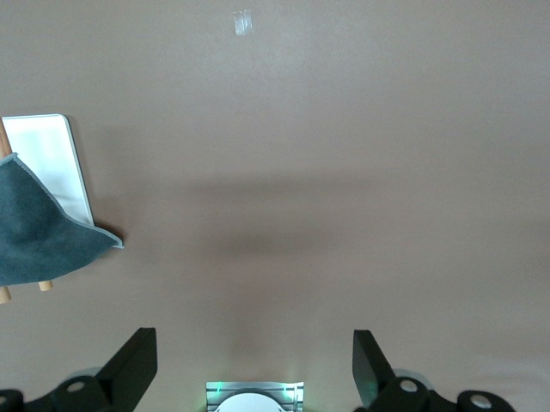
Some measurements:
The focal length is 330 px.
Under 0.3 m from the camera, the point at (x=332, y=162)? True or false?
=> False
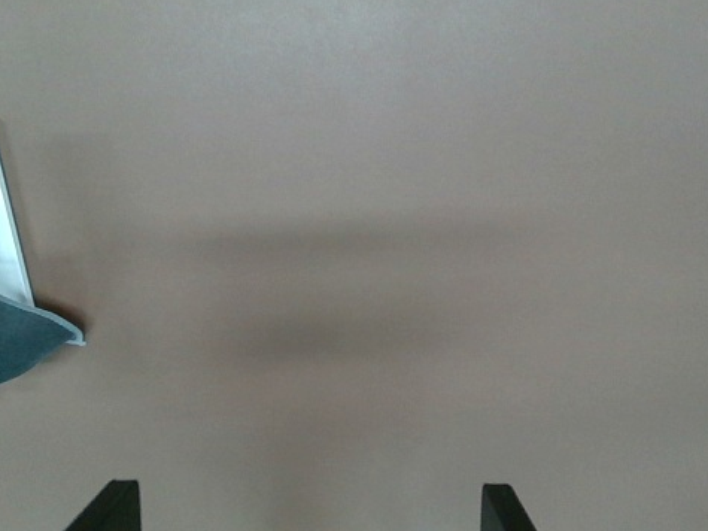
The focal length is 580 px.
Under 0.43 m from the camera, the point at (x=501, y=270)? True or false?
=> False
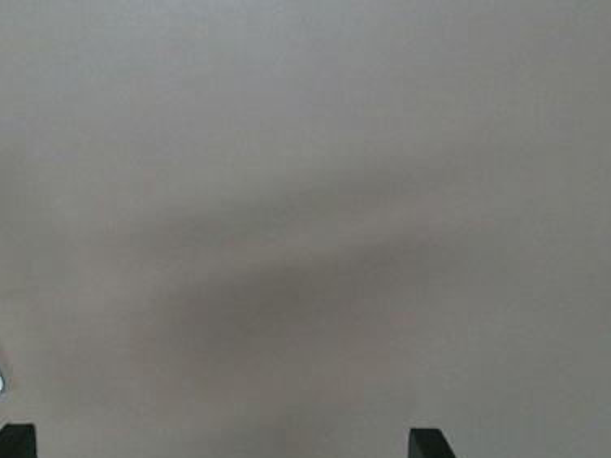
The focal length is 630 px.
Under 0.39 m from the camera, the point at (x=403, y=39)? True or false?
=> False
